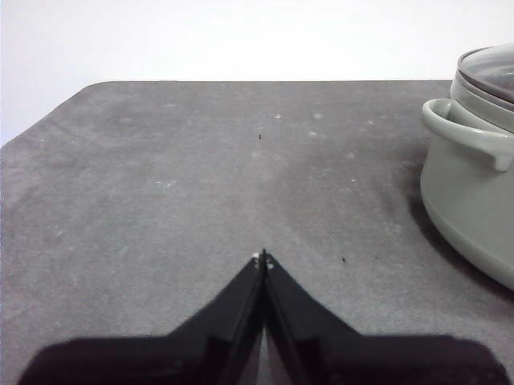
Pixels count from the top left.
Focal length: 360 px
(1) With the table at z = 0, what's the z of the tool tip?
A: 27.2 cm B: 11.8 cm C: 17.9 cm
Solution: B
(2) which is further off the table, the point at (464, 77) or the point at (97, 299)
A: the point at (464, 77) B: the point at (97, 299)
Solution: A
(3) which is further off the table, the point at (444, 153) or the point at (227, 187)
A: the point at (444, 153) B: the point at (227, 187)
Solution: A
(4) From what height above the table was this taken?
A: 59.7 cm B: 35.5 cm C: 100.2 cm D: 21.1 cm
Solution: D
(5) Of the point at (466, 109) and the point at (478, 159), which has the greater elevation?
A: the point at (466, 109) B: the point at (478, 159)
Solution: A
